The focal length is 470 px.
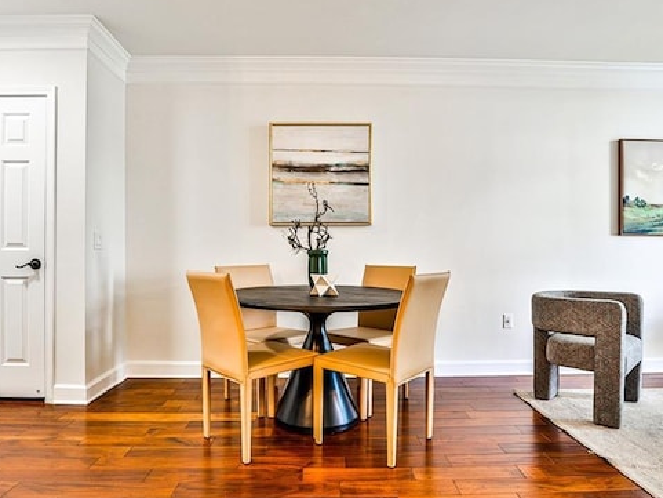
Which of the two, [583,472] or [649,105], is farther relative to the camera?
[649,105]

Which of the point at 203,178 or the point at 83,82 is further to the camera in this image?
the point at 203,178

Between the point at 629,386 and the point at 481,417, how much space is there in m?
1.05

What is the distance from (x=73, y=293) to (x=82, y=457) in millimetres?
1138

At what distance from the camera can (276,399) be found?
2.92m

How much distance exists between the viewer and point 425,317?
2.35m

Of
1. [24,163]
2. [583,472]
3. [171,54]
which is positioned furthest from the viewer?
[171,54]

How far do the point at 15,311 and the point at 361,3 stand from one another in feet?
9.49

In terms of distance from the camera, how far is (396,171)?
3.74 m

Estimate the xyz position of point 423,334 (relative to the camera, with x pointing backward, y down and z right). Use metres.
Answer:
(-2.40, 0.43, 0.46)

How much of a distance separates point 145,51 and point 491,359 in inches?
141

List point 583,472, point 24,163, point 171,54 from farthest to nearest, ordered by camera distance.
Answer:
point 171,54 > point 24,163 > point 583,472

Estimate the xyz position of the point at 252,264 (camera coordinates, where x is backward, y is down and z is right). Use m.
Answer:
(-3.63, 0.12, -0.63)

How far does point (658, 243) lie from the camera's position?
395 centimetres

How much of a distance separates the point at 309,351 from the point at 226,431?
63 centimetres

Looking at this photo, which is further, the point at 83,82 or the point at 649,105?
the point at 649,105

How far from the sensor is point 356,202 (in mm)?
3675

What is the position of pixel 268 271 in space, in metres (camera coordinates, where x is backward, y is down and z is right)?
(-3.34, 0.16, -0.46)

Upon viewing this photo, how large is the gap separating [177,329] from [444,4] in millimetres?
2904

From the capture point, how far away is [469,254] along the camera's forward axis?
3.80 metres

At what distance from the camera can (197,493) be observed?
6.12 feet

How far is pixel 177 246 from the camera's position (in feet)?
11.7

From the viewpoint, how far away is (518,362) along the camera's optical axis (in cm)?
383
